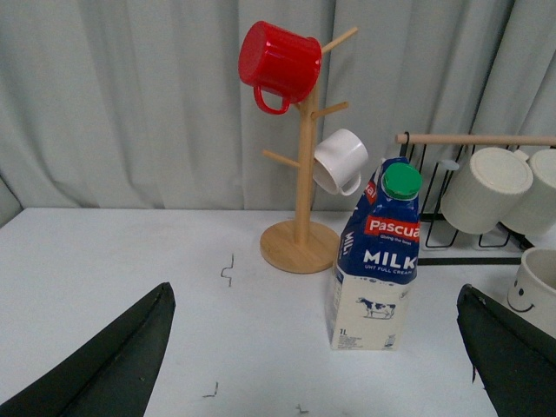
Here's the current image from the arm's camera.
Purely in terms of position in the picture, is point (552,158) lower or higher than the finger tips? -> Higher.
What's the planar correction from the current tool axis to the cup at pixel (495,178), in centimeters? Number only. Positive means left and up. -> -25.8, -10.4
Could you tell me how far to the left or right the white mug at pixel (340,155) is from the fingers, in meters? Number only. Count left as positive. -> -0.076
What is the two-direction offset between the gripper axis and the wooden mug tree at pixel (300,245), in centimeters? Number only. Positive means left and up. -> -2.5, -23.7
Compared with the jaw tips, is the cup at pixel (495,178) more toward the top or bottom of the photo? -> Top.
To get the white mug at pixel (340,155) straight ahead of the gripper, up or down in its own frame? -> down
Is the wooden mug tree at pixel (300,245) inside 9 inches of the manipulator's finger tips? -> No.
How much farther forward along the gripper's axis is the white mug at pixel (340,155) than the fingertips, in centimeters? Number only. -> 36.6
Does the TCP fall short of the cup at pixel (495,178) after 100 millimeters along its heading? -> Yes.
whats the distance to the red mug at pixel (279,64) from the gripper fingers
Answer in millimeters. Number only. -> 307
